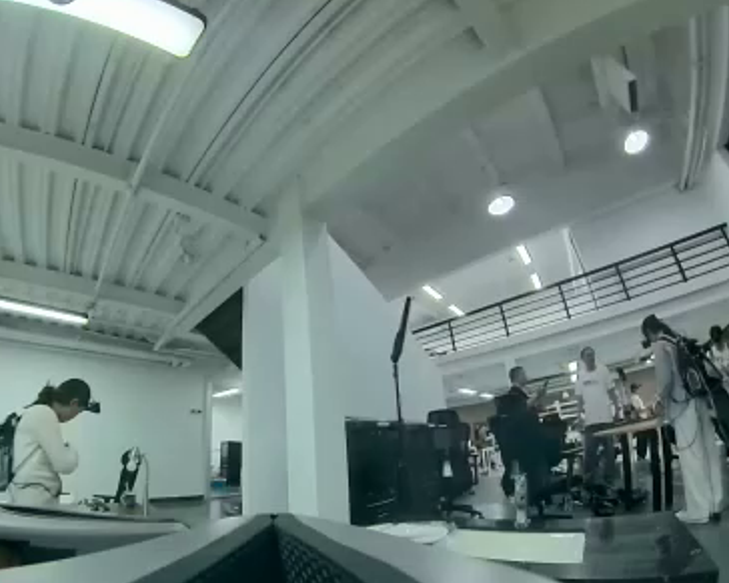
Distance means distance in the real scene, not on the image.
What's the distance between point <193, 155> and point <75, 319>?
Approximately 7.3 ft
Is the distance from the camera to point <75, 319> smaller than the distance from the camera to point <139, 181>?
No
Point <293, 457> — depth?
Approximately 4.3 ft
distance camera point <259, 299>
Approximately 8.3 ft
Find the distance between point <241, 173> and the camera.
Approximately 6.2 ft
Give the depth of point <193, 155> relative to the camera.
Approximately 5.5 ft
